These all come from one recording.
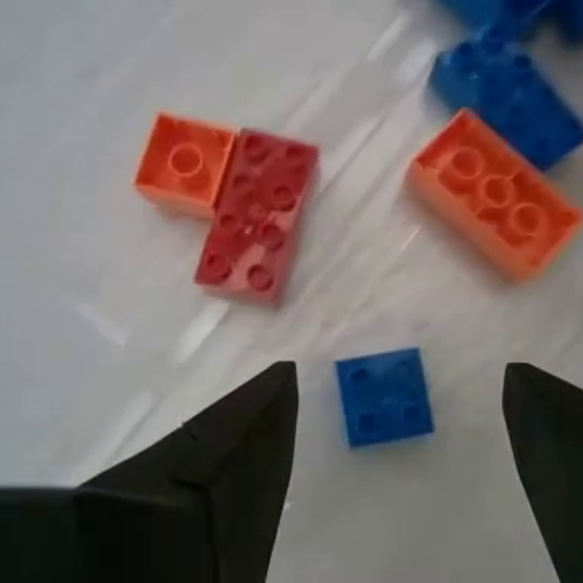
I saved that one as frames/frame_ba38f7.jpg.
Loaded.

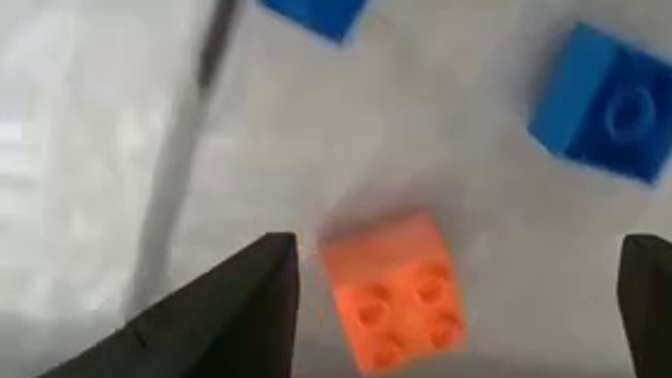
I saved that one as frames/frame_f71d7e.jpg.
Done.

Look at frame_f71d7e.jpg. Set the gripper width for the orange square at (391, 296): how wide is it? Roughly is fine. 35 millimeters.
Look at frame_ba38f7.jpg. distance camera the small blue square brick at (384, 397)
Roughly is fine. 188 millimeters.
